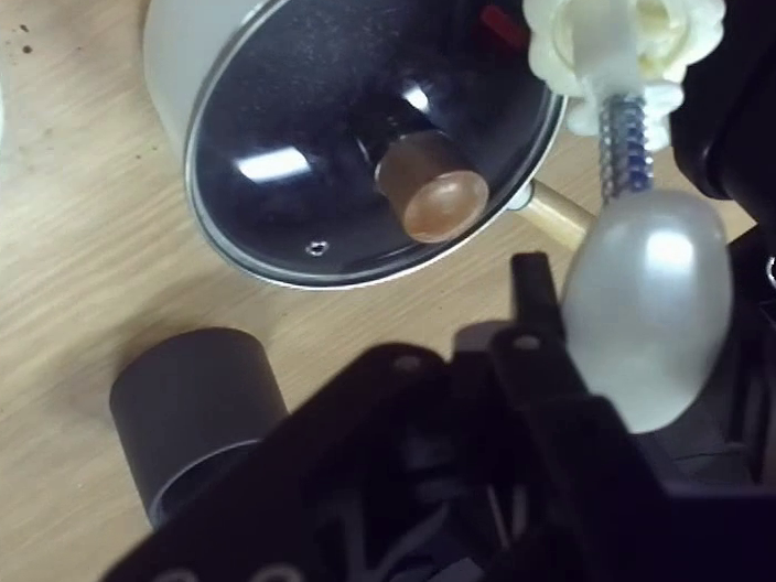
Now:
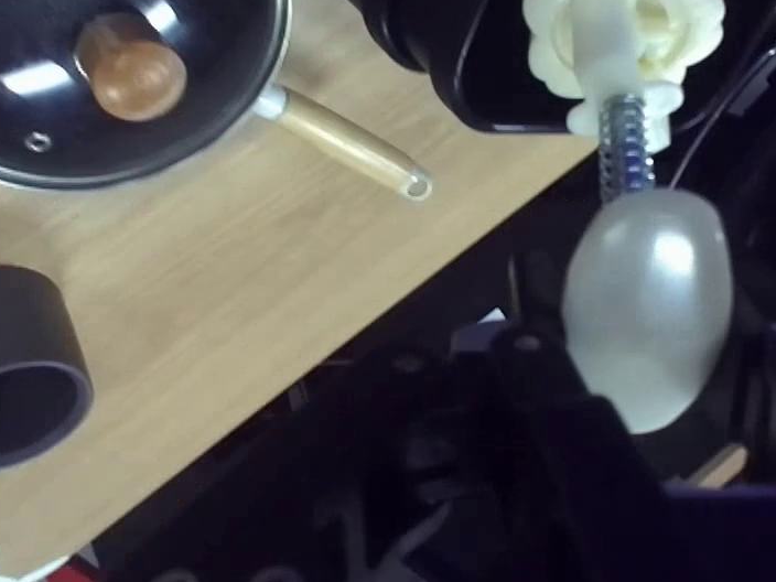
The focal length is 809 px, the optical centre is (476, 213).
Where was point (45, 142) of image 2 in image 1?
[323, 248]
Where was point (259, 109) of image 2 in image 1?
[510, 204]
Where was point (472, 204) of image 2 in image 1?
hidden
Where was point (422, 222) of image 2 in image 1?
hidden
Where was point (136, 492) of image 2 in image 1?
hidden
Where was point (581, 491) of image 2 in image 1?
on the gripper
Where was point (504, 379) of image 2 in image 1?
on the gripper
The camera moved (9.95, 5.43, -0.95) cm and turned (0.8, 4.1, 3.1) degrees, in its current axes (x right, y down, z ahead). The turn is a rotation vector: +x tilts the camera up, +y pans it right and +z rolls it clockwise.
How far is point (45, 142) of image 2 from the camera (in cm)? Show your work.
Same point in image 1: (323, 248)
Lens distortion: small
Without the rotation = (323, 248) rotated by (-0.8, -4.1, -3.1) degrees = (264, 270)
Parallax in x = 264 − 45 = 219 px
Pixels from centre = 264 − 476 = -212 px
Depth = (focal length × move right − pixels from centre × move ahead) / parallax = (809 × 9.95 − (-212) × (-0.95)) / 219 = (8049.55 − 201.4) / 219 = 7848.15 / 219 = 35.8 cm
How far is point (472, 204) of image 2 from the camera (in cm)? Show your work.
Same point in image 1: hidden, so can't triangulate
Estimated depth ≈ 72.6 cm
